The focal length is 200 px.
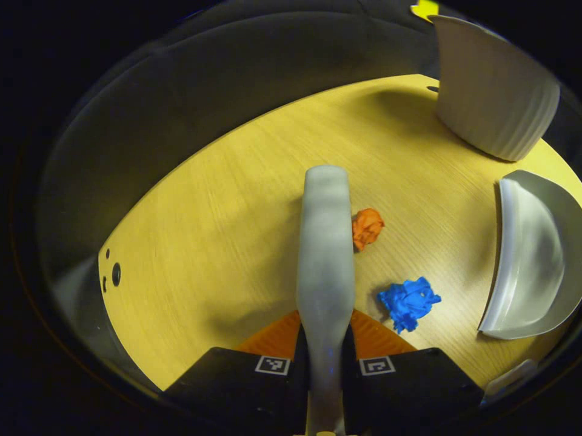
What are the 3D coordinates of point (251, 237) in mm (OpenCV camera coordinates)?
(-43, 23, 203)

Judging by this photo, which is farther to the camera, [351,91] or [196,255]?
[351,91]

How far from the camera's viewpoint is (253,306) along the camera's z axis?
16.9cm

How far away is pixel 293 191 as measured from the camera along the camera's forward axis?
0.710 feet

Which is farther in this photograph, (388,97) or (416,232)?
(388,97)

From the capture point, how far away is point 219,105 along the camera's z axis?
0.27m

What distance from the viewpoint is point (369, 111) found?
0.25 m

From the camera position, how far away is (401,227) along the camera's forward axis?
0.527ft

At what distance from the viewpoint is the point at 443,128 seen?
7.81 inches

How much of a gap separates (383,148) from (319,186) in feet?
0.45

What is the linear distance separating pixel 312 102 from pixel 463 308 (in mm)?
412

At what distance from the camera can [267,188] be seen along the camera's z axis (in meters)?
0.23

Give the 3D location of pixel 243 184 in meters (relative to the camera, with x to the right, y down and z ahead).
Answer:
(-0.062, -0.049, 0.242)

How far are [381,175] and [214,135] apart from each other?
31.1cm

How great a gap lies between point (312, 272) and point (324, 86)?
40.1cm

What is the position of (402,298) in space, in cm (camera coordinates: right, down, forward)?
(7.9, 6.8, 11.3)

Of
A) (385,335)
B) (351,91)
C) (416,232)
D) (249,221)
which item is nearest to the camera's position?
(385,335)

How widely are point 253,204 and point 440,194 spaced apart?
210 mm

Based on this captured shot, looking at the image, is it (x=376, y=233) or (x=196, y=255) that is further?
(x=196, y=255)

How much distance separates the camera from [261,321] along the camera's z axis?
0.526 ft

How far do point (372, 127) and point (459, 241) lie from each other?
0.21 meters

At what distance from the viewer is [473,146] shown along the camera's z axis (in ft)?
0.56

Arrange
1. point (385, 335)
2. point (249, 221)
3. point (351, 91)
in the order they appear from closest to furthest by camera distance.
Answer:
point (385, 335) → point (249, 221) → point (351, 91)
